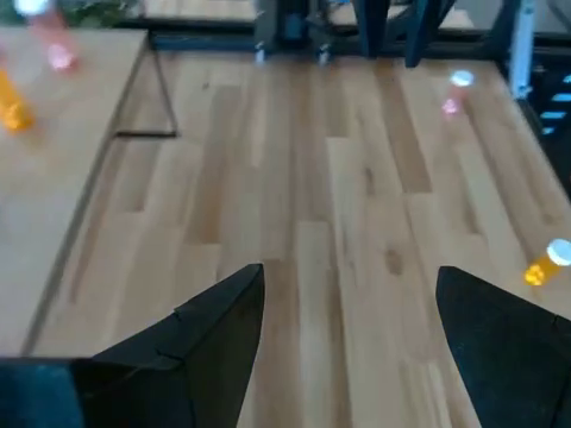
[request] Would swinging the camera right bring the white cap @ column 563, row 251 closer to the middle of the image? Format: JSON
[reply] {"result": "yes"}
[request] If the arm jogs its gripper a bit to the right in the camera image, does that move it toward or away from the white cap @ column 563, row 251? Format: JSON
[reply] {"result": "toward"}
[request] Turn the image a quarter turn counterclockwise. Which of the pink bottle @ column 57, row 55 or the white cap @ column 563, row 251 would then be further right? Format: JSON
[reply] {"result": "the white cap"}
